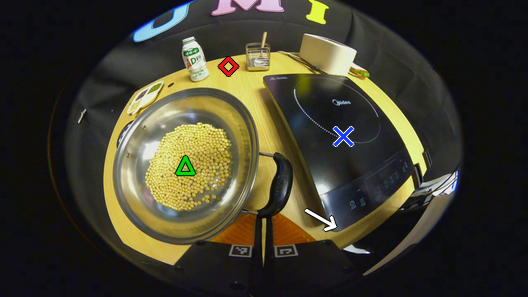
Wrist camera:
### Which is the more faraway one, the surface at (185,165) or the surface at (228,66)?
the surface at (228,66)

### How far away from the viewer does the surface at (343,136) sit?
0.184 metres

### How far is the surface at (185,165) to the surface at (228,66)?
0.442 metres

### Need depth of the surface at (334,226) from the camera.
0.124 metres

